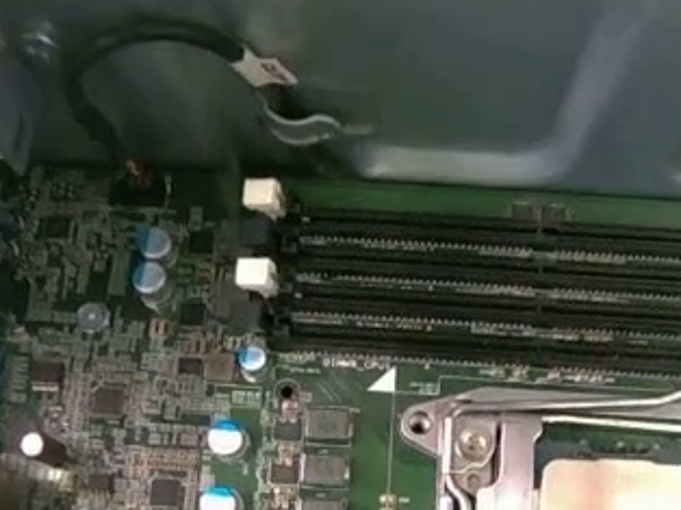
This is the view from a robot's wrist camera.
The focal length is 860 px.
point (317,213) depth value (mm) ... 218
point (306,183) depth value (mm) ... 226
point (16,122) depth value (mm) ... 183
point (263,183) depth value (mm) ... 206
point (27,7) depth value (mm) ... 170
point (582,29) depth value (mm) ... 170
